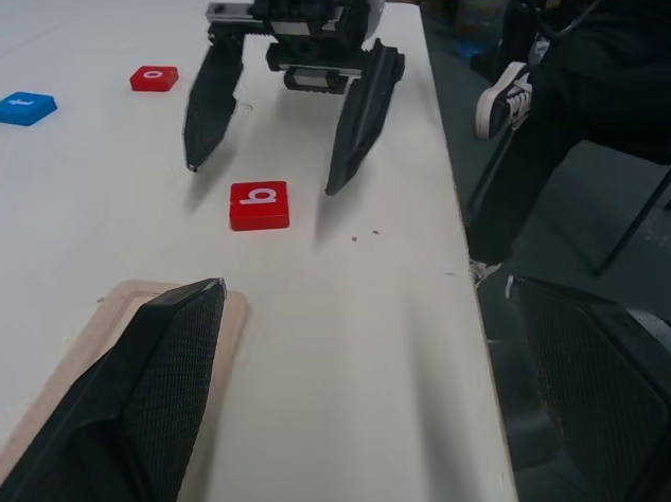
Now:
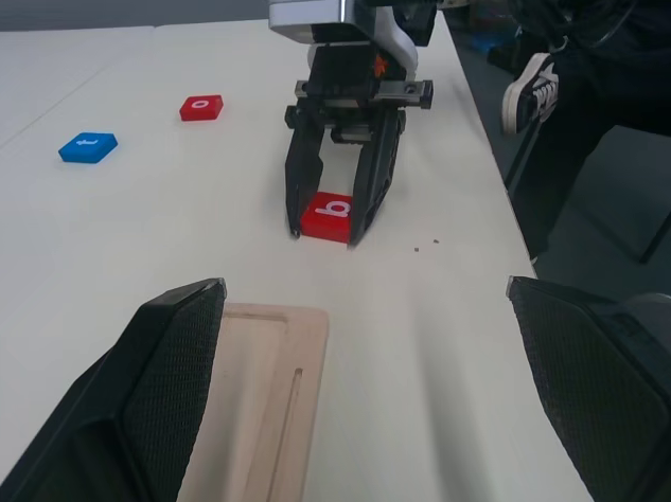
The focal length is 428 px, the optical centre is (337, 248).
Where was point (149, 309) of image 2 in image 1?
on the gripper
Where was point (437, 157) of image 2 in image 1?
[395, 148]
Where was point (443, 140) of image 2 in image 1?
[404, 132]
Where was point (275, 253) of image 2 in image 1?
[209, 235]
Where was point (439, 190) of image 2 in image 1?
[392, 182]
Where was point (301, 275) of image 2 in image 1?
[234, 260]
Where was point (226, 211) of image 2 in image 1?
[164, 187]
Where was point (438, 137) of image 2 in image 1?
[399, 129]
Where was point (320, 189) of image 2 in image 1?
moved
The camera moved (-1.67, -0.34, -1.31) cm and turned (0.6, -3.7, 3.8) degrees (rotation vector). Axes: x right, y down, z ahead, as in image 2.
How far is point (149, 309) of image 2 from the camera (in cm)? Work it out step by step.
Same point in image 1: it moves with the camera, so can't triangulate
Depth ≈ 7.6 cm
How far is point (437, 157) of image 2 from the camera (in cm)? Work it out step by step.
Same point in image 1: (395, 148)
Lens distortion: small
Corrected for the turn = (395, 148) rotated by (-0.6, 3.7, -3.8) degrees = (417, 147)
Parallax in x = 417 - 437 = -20 px
Pixels from centre = 417 - 337 = 80 px
Depth = (focal length * move right - pixels from centre * move ahead) / parallax = (428 * (-1.67) - 80 * (-1.31)) / (-20) = (-714.76 - (-104.8)) / (-20) = -609.96 / (-20) = 30.5 cm
